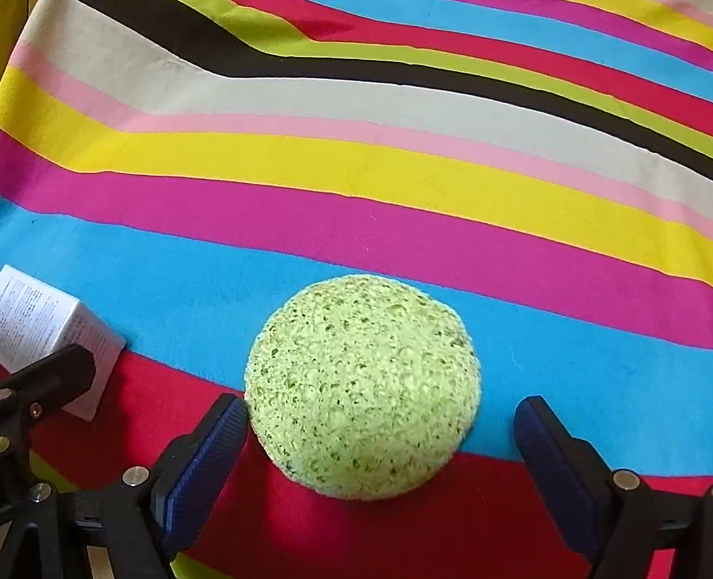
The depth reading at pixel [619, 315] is 0.144 m.
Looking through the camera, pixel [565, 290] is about 0.153 m away.
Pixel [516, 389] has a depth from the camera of 0.131 m.
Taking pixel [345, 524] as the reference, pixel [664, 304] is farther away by 0.037 m.
